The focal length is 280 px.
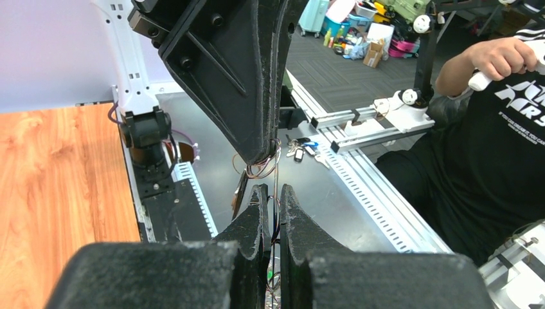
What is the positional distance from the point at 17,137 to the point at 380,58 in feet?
11.454

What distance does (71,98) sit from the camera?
742mm

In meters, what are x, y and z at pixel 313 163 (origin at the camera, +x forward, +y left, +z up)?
(0.726, -0.095, -0.016)

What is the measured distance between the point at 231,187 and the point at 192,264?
1.942 feet

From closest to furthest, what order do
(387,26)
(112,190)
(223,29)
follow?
(223,29)
(112,190)
(387,26)

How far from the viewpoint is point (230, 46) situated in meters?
0.152

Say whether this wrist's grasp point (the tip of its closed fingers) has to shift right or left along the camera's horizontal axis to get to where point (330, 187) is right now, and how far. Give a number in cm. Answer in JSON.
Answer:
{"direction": "right", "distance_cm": 13.1}

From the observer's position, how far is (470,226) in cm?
81.9

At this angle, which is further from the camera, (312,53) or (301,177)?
(312,53)

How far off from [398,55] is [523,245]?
364.1cm

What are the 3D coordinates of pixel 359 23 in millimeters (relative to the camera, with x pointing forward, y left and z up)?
(3611, -1072, 1746)

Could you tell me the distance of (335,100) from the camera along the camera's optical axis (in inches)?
101.43

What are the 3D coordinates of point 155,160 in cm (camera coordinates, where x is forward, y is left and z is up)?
(59.1, 26.1, -0.7)

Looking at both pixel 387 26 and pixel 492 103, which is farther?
pixel 387 26

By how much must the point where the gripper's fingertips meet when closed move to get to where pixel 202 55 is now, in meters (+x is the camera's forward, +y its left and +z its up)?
(0.010, 0.042, 0.076)

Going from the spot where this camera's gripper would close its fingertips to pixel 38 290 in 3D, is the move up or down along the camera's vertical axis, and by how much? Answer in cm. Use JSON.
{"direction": "down", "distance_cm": 18.1}

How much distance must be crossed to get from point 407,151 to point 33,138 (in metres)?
1.029

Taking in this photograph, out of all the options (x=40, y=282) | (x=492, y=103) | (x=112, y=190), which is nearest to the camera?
(x=40, y=282)

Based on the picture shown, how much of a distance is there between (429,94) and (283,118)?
46.9cm

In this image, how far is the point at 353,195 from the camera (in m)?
0.675

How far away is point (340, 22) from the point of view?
3.469 m

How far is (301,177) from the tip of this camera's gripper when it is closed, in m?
0.534

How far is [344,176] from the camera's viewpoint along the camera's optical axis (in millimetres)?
713

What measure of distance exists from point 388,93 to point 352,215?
259.9 cm

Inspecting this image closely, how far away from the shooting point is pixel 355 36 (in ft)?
11.556

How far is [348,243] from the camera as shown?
0.580 m

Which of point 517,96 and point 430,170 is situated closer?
point 517,96
